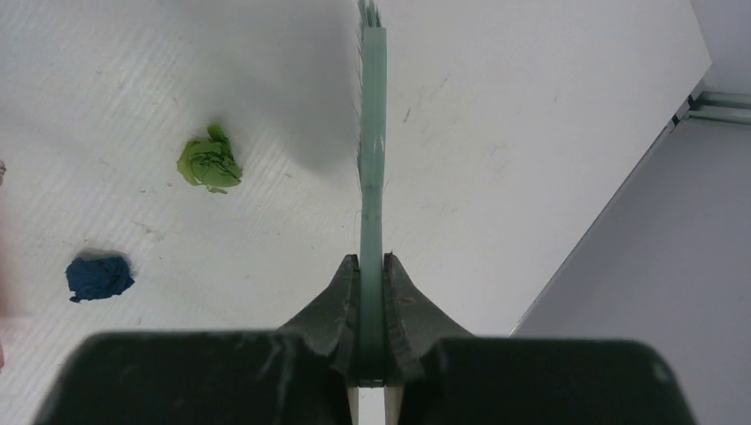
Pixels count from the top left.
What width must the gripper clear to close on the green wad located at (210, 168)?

around 1.4 in

